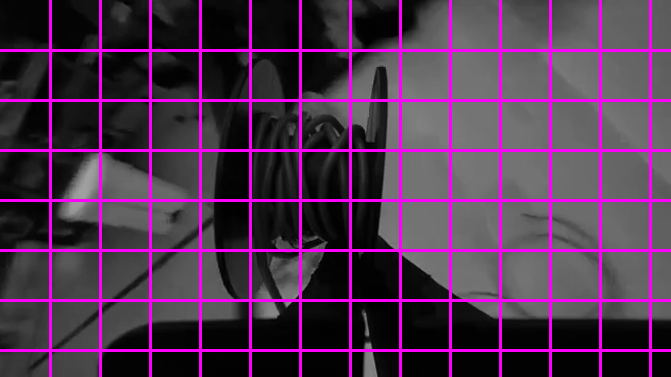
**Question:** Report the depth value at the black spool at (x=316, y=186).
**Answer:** approx. 0.10 meters

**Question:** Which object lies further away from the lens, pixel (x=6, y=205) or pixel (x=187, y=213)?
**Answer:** pixel (x=6, y=205)

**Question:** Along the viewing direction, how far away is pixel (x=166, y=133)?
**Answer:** approx. 3.23 meters

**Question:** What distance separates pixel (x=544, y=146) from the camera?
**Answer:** approx. 0.32 meters

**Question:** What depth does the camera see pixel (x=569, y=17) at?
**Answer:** approx. 0.34 meters

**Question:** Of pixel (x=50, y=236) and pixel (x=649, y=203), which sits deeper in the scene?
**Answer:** pixel (x=50, y=236)

